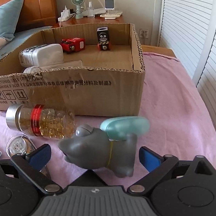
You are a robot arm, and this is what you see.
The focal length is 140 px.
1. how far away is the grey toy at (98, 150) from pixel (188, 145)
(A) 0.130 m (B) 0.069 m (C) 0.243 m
A
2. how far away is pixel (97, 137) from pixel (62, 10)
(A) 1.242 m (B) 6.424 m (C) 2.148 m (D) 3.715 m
A
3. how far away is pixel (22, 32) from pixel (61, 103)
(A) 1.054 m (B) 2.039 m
A
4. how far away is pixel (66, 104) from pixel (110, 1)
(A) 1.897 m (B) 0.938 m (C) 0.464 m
B
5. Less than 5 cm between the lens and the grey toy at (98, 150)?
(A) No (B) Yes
A
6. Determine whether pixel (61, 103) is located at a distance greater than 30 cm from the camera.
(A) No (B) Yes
A
